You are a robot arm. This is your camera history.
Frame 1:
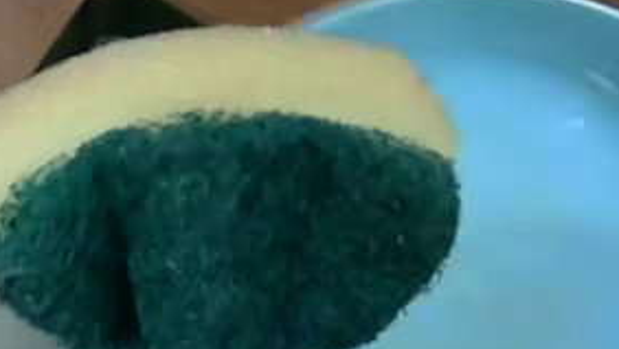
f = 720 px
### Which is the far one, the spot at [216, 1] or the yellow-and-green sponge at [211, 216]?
It would be the spot at [216, 1].

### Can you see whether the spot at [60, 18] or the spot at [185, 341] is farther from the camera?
Probably the spot at [60, 18].

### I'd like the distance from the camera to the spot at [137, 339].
The spot at [137, 339] sits about 7.9 cm away.

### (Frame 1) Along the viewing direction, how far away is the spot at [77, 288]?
7.3 cm or so.

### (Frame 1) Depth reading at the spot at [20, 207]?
I'd estimate 6.5 cm.

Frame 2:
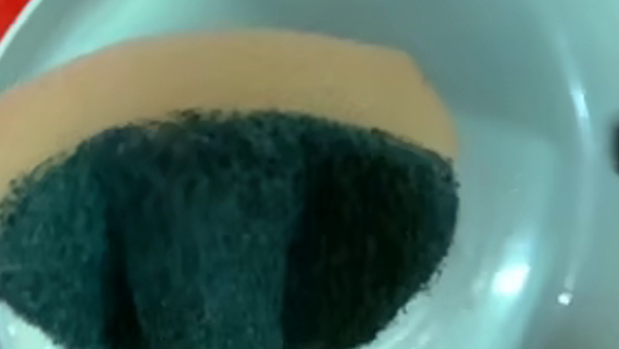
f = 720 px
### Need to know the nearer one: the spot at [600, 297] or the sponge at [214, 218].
Going with the sponge at [214, 218].

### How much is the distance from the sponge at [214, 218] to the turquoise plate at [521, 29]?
Roughly 13.9 cm.

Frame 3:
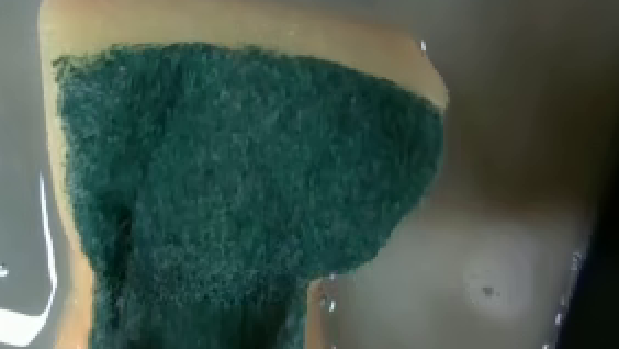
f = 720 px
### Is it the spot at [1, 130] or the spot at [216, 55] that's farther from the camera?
That would be the spot at [1, 130].

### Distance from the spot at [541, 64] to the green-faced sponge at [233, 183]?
roughly 6.0 cm

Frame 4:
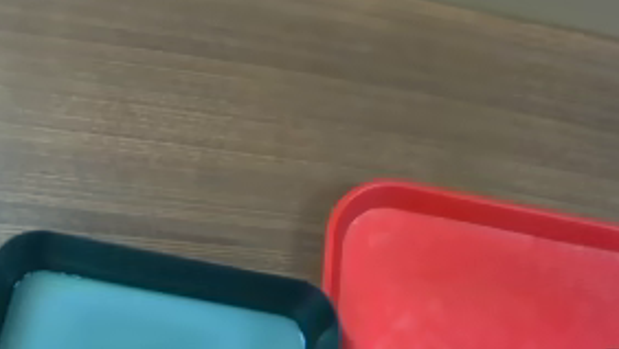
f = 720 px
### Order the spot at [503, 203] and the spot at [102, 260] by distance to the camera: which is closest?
The spot at [102, 260], I think.

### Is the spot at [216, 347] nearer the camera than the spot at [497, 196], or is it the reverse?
the spot at [216, 347]

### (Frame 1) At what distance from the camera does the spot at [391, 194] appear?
7.5 cm.

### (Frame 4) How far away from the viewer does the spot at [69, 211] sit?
Roughly 41.7 cm.

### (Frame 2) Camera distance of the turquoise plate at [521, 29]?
About 18.8 cm.

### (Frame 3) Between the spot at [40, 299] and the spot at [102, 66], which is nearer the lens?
The closer one is the spot at [102, 66].

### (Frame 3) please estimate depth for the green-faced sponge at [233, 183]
Roughly 8.4 cm.

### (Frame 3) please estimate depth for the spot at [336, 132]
8.5 cm or so.

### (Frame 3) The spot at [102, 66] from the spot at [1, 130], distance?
That's roughly 3.8 cm.

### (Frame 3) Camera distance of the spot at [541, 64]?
Looks like 11.7 cm.

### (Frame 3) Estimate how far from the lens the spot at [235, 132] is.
The camera is 8.3 cm from the spot at [235, 132].

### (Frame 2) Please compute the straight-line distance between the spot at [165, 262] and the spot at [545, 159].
They're about 15.4 cm apart.

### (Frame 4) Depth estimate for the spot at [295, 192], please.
Approximately 46.5 cm.

